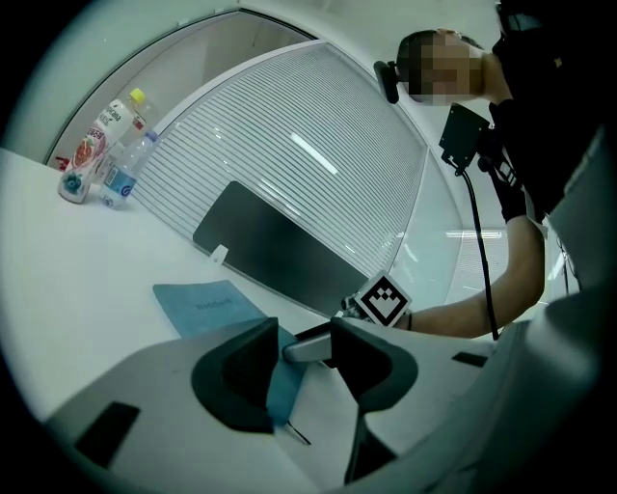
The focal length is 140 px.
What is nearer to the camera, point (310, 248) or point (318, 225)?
point (310, 248)

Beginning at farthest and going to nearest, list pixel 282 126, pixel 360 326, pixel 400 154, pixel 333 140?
pixel 400 154
pixel 333 140
pixel 282 126
pixel 360 326

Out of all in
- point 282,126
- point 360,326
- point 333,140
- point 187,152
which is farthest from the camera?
point 333,140

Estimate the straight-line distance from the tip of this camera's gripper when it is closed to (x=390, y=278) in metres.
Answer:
0.134

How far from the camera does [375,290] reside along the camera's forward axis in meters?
0.179

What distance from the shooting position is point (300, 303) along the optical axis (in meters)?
0.518

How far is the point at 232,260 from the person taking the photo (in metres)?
0.424

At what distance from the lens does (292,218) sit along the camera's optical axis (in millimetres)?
545

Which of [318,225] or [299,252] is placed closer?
[299,252]

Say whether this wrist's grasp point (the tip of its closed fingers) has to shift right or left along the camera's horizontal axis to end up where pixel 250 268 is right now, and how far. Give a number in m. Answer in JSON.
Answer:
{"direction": "left", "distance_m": 0.190}

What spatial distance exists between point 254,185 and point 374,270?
0.683 metres

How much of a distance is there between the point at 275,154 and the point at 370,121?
26.94 inches

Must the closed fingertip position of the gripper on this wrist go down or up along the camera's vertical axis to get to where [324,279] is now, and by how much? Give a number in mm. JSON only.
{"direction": "down", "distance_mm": 76}

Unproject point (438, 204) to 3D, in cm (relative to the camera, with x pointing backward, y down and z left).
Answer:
(-102.6, -37.8, -118.7)

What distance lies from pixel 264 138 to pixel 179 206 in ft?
1.323

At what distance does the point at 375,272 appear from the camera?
720 millimetres

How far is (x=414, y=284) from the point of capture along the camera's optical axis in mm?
889

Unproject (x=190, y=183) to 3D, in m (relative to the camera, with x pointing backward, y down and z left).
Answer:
(-0.398, -0.213, 0.399)

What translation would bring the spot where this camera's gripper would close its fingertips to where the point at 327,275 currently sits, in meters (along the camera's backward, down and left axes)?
(-0.442, 0.062, -0.071)

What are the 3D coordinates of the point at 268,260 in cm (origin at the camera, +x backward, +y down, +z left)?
(-46.6, 4.7, 12.6)

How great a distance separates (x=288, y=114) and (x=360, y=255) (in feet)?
2.394

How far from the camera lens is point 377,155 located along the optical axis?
2.312 feet

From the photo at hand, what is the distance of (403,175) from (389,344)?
1.069m

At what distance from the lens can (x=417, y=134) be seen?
0.898 metres

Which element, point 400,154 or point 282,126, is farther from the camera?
point 400,154

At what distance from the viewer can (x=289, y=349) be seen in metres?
0.168

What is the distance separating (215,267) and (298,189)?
40.3 centimetres
